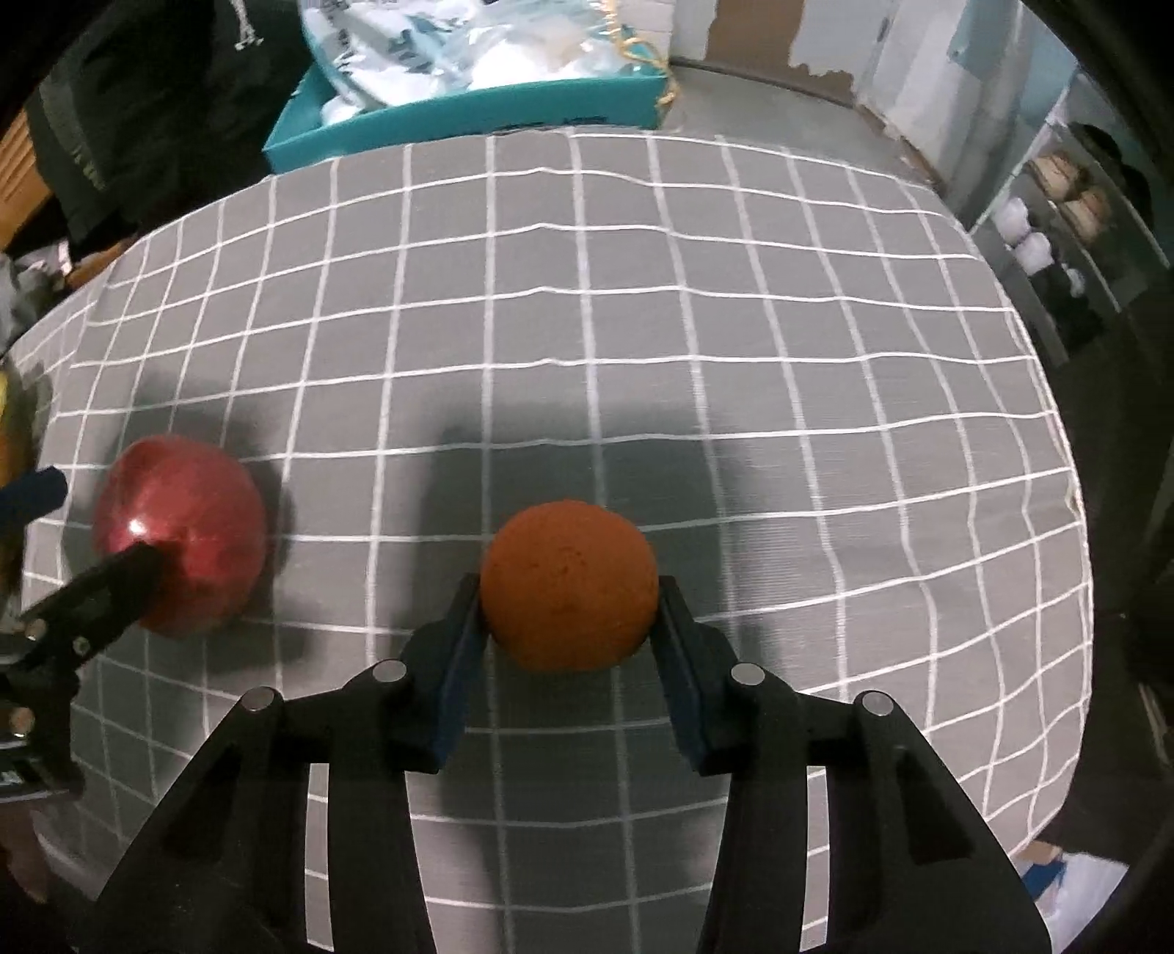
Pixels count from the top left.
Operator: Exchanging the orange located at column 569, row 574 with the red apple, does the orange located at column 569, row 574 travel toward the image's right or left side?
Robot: left
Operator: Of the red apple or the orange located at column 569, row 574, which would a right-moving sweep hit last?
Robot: the orange
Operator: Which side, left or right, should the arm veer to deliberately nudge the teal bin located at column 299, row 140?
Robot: left
